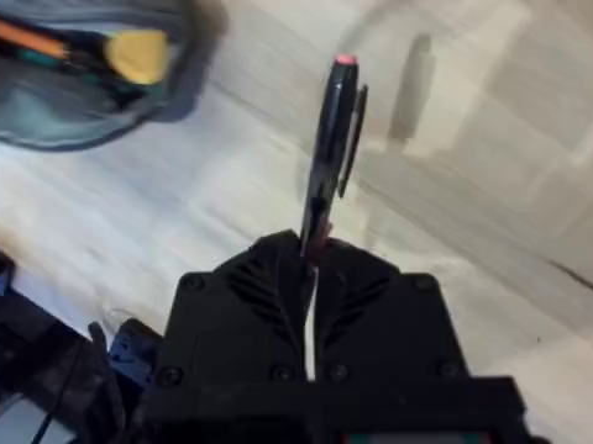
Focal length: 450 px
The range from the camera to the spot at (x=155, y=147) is 33 cm.
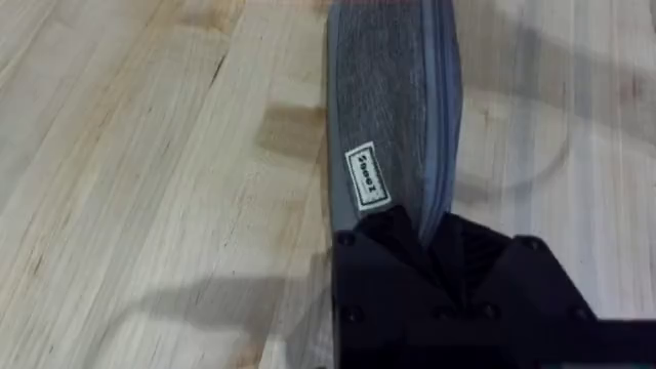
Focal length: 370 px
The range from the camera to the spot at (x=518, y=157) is 28 cm.
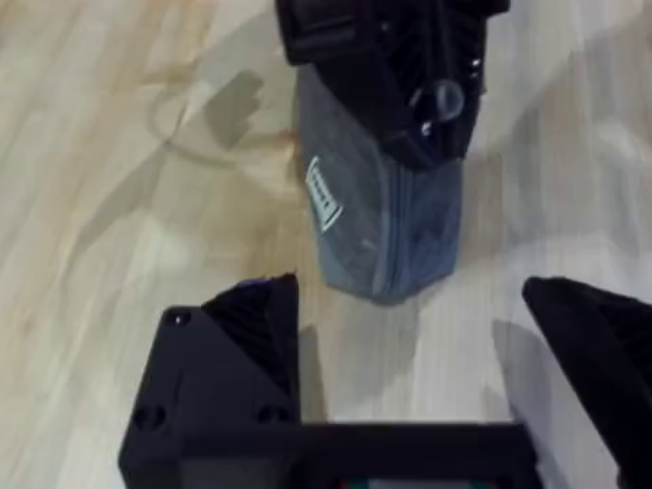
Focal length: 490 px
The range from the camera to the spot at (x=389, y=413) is 26 cm.
